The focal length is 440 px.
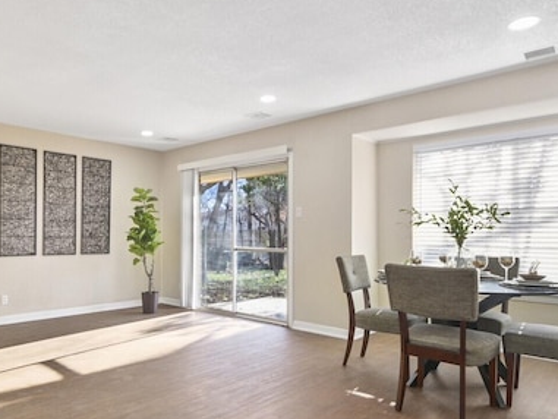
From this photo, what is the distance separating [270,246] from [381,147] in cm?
187

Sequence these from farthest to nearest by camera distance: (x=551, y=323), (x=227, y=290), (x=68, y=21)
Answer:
(x=227, y=290) > (x=551, y=323) > (x=68, y=21)

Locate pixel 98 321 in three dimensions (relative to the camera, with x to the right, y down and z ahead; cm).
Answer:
(-239, 149, 544)

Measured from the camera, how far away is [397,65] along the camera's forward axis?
12.8ft

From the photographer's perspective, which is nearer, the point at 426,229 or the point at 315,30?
the point at 315,30

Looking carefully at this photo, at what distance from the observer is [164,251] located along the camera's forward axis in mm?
7153

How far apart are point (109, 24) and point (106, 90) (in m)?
1.37

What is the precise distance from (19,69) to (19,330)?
10.0ft

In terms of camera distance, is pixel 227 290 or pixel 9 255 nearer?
pixel 9 255

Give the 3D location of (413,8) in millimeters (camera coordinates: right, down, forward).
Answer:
(800, -1229, 2973)

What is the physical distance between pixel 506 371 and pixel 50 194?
5485mm

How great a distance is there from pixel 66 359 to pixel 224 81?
9.70ft

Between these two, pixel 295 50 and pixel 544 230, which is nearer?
pixel 295 50

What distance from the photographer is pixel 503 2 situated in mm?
2965

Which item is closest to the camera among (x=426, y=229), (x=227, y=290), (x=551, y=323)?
(x=551, y=323)

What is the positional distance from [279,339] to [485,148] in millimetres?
2966

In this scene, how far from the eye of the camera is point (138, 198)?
643cm

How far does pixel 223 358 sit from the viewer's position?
402 centimetres

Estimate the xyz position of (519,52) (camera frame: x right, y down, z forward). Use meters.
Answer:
(1.77, -1.17, 3.73)

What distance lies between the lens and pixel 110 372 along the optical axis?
11.3ft

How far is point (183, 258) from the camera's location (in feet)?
22.5

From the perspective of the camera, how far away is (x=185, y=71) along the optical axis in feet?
12.4

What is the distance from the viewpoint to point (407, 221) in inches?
212
